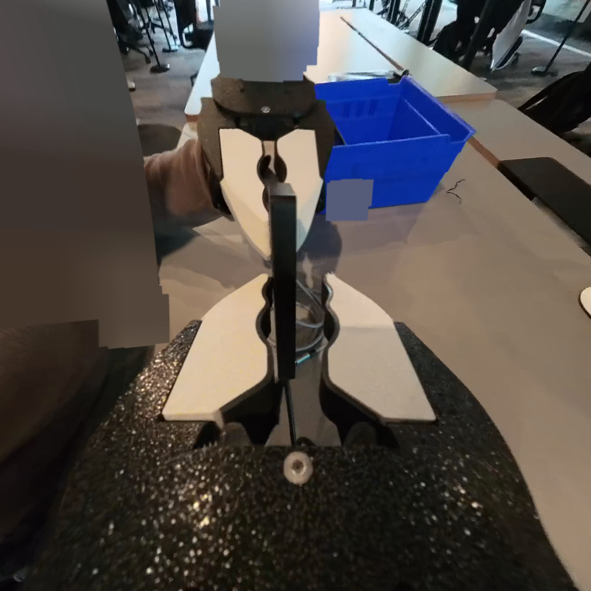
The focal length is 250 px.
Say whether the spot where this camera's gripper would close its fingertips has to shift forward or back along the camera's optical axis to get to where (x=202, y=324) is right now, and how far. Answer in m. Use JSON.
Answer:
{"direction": "back", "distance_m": 0.052}

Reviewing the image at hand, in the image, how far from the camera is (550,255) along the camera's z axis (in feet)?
1.043

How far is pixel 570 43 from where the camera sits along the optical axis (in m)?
3.202

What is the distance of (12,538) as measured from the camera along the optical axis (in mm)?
218

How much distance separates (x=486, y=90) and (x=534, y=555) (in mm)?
884

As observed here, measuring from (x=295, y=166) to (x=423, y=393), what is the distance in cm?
14.4

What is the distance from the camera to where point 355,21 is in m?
1.115

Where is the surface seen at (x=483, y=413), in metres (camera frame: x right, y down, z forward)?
(0.048, 0.030, 0.064)

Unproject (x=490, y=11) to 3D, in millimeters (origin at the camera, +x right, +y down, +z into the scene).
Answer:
(1702, -2476, 2165)

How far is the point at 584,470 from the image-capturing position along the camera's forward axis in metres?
0.192

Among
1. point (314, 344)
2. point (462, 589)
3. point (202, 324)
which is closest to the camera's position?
point (462, 589)

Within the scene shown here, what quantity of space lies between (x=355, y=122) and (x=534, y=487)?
533 millimetres

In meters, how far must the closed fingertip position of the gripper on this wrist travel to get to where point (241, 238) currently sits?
0.233

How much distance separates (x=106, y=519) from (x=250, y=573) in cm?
2.7

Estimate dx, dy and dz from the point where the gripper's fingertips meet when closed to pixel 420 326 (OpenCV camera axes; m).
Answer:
(0.133, 0.043, 0.122)

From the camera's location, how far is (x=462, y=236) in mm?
341

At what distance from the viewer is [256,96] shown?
0.555ft

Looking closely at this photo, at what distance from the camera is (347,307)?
0.102 m

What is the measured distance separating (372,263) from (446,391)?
26.5cm

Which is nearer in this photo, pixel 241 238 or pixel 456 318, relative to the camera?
pixel 456 318

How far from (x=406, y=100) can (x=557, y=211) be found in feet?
0.944

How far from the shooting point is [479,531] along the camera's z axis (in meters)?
0.042

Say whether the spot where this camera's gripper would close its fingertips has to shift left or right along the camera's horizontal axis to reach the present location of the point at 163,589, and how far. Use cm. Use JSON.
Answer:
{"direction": "left", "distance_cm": 2.0}

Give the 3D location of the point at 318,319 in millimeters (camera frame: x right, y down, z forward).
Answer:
(25, 26, 274)

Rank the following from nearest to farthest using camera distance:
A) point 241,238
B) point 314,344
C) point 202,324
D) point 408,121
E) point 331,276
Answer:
1. point 202,324
2. point 331,276
3. point 314,344
4. point 241,238
5. point 408,121

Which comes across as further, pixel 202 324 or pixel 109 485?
pixel 202 324

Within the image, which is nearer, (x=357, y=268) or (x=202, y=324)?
(x=202, y=324)
